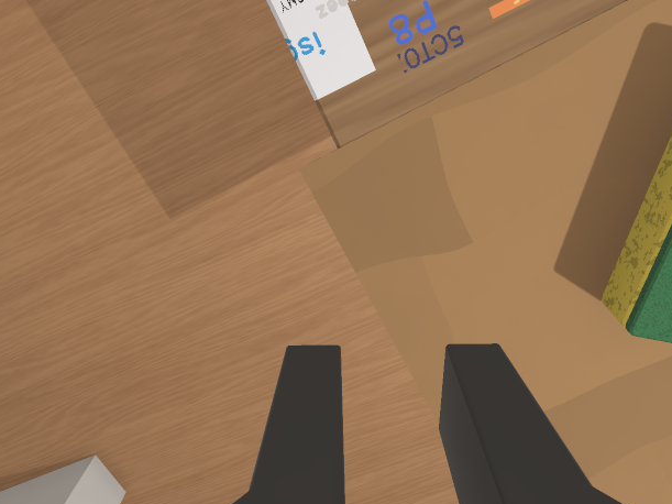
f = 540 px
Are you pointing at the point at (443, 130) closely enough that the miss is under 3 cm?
No.
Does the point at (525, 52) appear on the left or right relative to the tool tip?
Right.
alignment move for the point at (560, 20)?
8.7 cm to the right, then 6.3 cm up.
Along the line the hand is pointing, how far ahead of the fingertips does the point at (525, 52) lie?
17.2 cm.
